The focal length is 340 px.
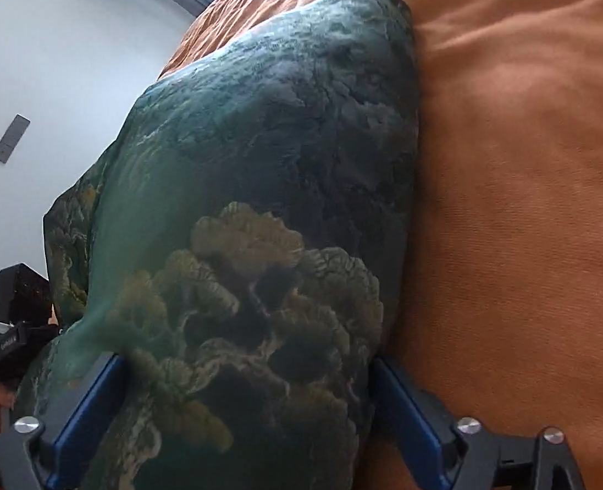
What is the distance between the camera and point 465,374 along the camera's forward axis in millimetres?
101

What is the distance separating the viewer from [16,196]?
3.604 feet

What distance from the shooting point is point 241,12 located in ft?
1.584

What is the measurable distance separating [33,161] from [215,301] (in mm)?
1644

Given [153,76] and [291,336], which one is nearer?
[291,336]

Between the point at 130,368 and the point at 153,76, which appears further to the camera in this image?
the point at 153,76

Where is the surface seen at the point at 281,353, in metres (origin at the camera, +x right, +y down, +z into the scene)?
(-0.005, 0.032, 0.096)

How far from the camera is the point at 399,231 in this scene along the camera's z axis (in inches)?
4.82

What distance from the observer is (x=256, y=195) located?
0.107 meters

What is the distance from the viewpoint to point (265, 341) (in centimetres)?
9.6

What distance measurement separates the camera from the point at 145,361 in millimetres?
94

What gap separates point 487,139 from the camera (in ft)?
0.401

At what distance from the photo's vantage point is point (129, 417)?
8.7 cm

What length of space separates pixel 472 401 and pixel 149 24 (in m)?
2.328

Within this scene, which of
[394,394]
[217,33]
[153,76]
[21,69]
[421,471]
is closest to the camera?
[421,471]

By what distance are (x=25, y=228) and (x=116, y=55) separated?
109.3 centimetres

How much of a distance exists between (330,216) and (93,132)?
1.731 meters

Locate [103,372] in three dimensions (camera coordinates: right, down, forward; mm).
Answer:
(-60, 40, 86)

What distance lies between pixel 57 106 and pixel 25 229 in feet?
2.092

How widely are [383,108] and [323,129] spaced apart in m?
0.031

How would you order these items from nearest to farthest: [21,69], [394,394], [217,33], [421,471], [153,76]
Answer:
[421,471], [394,394], [217,33], [21,69], [153,76]

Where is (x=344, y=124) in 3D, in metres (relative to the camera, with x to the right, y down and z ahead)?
(0.017, -0.045, 0.120)

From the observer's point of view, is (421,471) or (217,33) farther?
(217,33)
